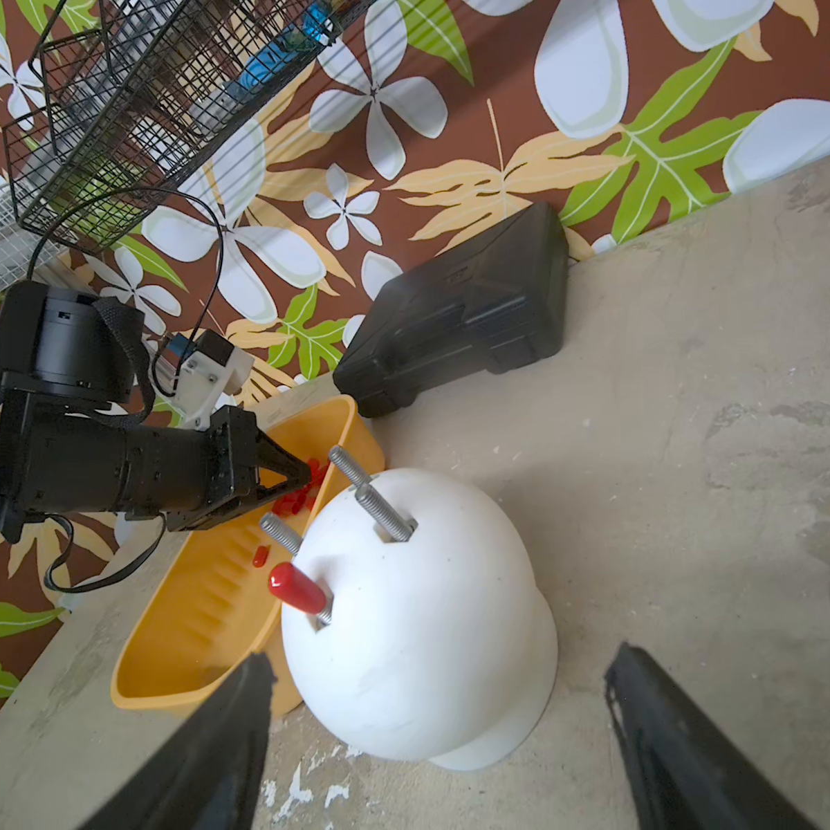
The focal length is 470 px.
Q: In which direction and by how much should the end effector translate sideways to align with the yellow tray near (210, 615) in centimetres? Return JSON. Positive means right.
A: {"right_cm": -19.5}
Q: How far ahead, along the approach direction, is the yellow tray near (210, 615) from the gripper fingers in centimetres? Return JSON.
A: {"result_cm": 21.4}
